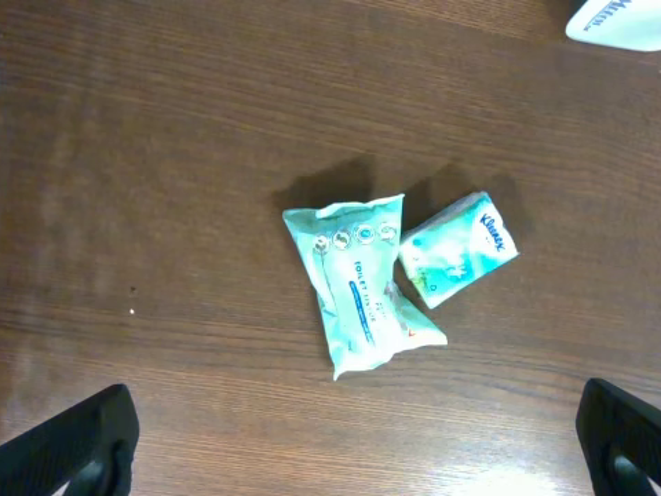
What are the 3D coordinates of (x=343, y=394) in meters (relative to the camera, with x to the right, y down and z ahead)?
(0.010, 0.108, 0.331)

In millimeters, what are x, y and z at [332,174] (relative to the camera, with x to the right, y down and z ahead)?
(2, -53, 324)

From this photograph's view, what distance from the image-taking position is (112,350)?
0.322 m

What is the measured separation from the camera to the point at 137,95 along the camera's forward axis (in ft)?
1.036

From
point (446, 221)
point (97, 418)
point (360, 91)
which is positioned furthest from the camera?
point (360, 91)

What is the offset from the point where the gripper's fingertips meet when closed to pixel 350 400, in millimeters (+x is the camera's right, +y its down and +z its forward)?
(10, 79, 236)

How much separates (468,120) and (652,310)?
21.3 cm

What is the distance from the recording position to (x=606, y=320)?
33.9 cm

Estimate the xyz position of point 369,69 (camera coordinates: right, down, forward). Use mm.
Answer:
(29, -129, 322)

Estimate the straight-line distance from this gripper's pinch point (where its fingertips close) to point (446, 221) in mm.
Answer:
223

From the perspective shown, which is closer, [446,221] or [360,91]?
[446,221]

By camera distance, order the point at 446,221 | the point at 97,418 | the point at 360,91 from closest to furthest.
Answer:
the point at 97,418 → the point at 446,221 → the point at 360,91

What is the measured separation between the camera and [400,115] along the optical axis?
0.325m

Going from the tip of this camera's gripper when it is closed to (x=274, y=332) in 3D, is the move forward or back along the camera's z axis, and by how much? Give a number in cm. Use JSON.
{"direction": "forward", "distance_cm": 23.1}

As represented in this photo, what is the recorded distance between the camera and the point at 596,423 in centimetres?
8.5

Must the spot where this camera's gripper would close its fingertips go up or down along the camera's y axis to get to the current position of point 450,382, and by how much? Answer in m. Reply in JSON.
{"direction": "down", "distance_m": 0.068}

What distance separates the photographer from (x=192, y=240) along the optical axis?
32.1 cm

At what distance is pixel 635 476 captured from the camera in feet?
0.258

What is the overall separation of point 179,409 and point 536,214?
300 millimetres

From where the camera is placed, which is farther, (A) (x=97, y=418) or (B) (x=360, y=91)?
(B) (x=360, y=91)

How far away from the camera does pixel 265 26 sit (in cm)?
31.8

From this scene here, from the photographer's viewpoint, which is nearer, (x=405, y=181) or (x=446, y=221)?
(x=446, y=221)

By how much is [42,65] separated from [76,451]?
32.0 centimetres

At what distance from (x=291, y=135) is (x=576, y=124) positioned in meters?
0.218

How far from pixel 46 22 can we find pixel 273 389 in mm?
295

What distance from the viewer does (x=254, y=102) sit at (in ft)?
1.049

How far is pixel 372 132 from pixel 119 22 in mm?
189
